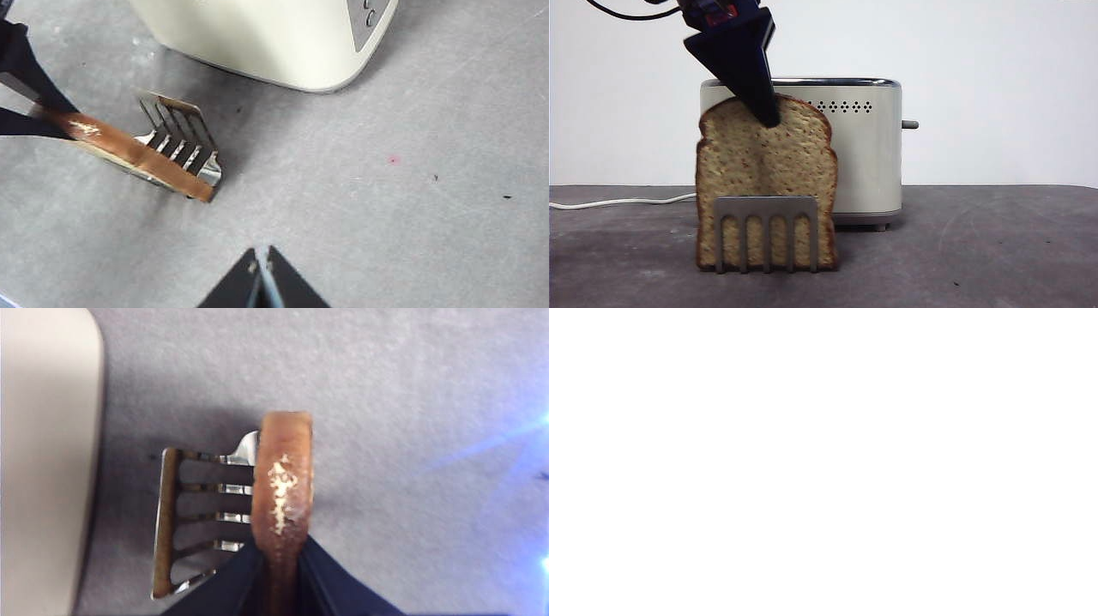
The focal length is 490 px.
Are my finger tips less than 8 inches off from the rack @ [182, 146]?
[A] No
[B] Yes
[A] No
